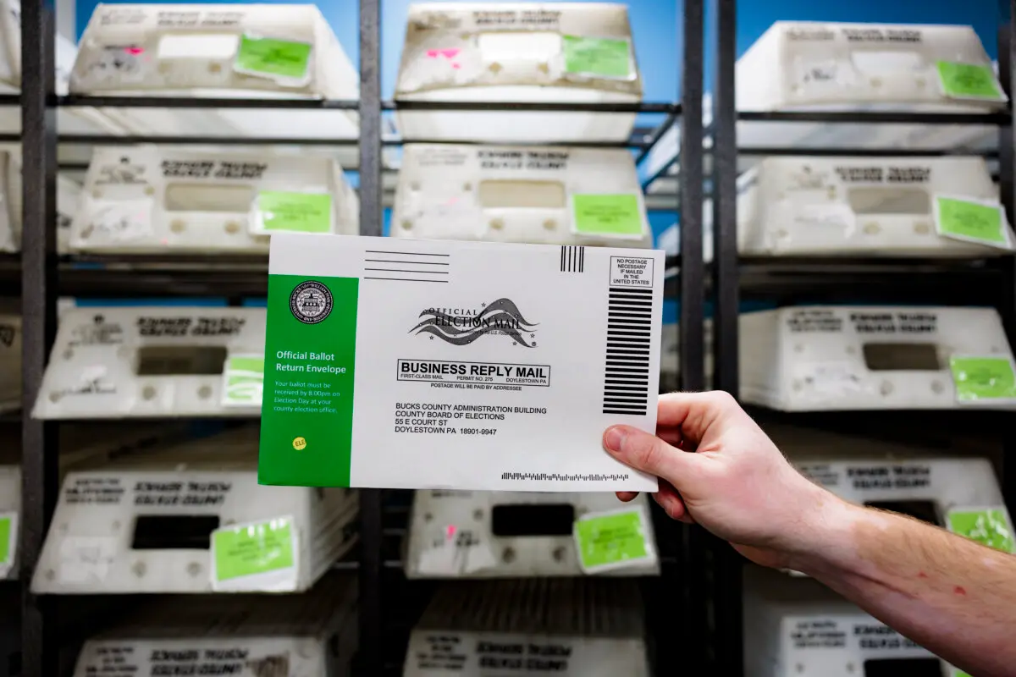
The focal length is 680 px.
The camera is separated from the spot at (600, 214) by 68.8cm.
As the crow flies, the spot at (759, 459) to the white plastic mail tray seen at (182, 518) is 57.1cm.
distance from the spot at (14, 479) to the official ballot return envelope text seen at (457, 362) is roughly 58.1cm
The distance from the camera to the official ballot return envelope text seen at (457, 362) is 39.4cm.
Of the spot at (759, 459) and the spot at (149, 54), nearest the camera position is the spot at (759, 459).
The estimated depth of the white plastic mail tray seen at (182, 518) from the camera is 69.1cm.
